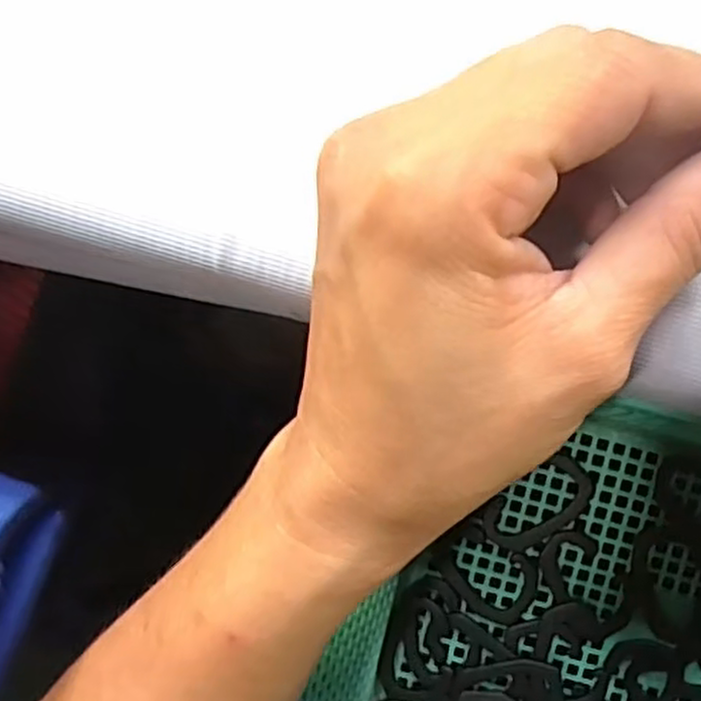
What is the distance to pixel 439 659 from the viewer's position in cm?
33.1

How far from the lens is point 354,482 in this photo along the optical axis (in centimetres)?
14.3

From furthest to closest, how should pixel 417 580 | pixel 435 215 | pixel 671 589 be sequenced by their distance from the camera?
pixel 417 580 → pixel 671 589 → pixel 435 215

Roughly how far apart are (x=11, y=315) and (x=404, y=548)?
383 mm

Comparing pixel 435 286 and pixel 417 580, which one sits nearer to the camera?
pixel 435 286

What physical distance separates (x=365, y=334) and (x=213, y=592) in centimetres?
7.8

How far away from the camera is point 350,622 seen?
29.3cm

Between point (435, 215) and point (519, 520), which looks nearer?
point (435, 215)

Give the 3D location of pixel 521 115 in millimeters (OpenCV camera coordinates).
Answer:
(29, -38, 118)

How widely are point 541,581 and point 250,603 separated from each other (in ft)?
0.65

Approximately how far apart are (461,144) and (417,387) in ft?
0.14

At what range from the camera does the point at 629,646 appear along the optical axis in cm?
30.8

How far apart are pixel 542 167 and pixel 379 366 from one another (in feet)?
0.14

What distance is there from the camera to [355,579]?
0.16 m

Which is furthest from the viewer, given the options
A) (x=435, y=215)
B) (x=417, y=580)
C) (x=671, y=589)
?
(x=417, y=580)

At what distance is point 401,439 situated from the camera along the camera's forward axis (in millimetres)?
135

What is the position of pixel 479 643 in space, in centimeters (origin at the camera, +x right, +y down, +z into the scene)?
(6.2, 13.8, 32.6)

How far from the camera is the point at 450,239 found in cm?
11.8

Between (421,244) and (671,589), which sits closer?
(421,244)

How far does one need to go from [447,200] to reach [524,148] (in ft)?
0.05

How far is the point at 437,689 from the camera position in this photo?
32.6 cm

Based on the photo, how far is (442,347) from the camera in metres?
0.13

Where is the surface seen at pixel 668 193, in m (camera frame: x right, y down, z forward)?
(0.061, -0.030, 0.132)
